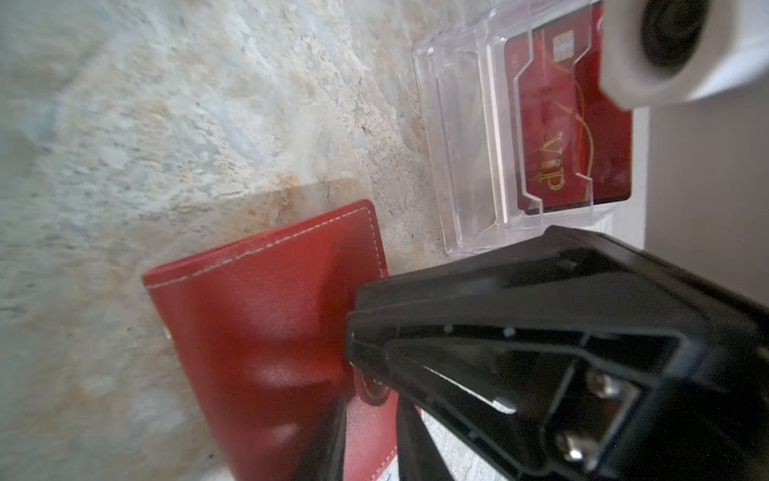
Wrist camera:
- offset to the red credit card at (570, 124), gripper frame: right 10.5 centimetres; up 8.1 centimetres; forward 9.1 centimetres
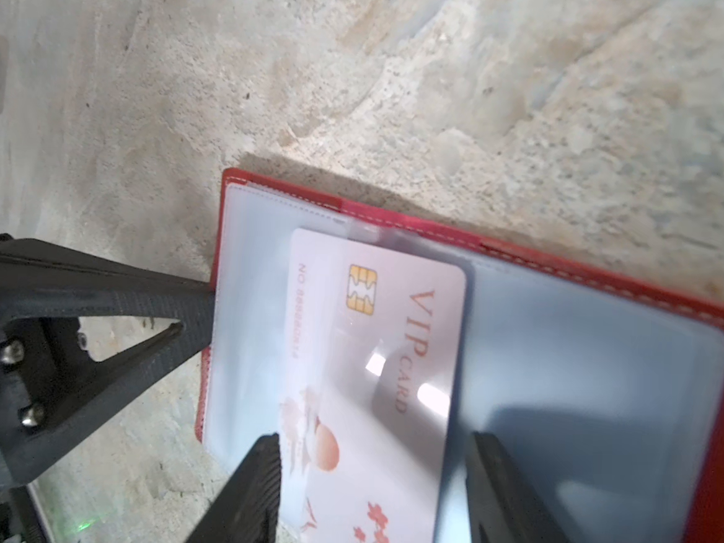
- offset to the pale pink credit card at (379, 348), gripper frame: right 0.3 centimetres; up 0.6 centimetres; forward 2.8 centimetres
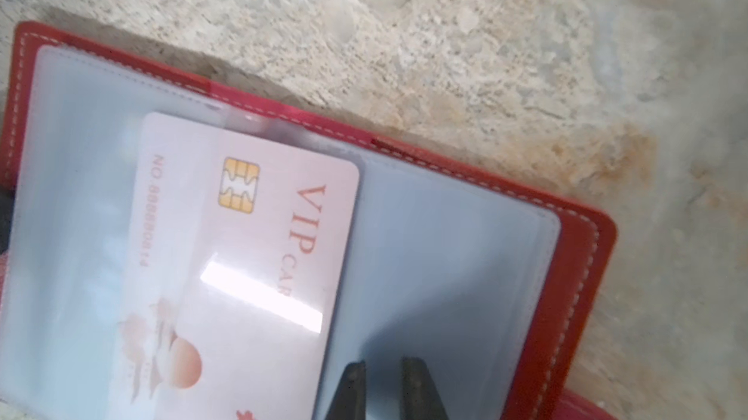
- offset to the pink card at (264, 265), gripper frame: left 2.9 centimetres; up 1.7 centimetres; forward 2.0 centimetres
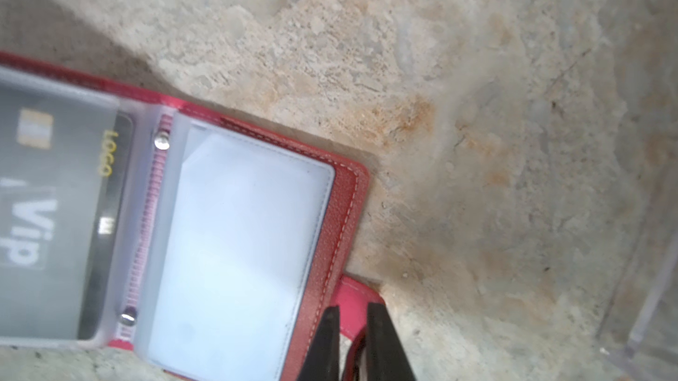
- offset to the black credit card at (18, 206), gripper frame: left 10.9 centimetres; up 2.5 centimetres; forward 2.3 centimetres
